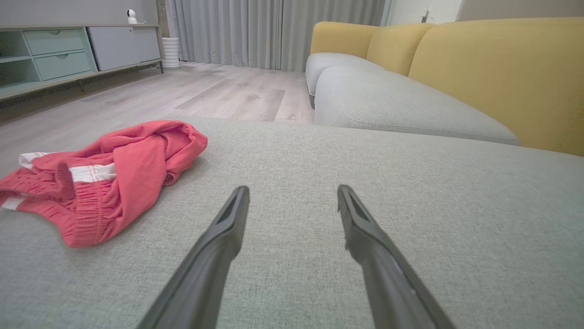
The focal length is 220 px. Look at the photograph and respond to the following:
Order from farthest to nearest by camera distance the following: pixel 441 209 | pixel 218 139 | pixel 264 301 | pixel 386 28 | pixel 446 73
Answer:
pixel 386 28 → pixel 446 73 → pixel 218 139 → pixel 441 209 → pixel 264 301

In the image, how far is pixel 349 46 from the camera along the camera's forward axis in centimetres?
253.4

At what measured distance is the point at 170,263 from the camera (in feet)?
0.555

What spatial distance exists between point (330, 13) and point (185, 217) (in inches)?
147.12

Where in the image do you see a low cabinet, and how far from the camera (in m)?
(68, 55), 1.466 m

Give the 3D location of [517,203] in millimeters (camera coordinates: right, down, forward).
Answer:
(259, 34, 246)

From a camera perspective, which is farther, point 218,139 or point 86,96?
point 86,96

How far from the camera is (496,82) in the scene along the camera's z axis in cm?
78.1

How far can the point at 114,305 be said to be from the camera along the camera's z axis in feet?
0.472

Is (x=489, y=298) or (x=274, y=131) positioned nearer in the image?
(x=489, y=298)

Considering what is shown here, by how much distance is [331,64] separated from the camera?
5.296 feet

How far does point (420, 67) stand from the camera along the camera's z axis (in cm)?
136.2

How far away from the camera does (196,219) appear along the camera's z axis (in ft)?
0.670

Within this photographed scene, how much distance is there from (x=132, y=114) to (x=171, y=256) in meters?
1.644

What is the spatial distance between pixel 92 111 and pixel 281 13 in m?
2.756

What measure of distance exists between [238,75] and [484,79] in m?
2.580

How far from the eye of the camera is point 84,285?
0.498 feet

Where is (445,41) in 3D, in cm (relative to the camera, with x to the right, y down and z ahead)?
(79.8, -69.1, 112.3)
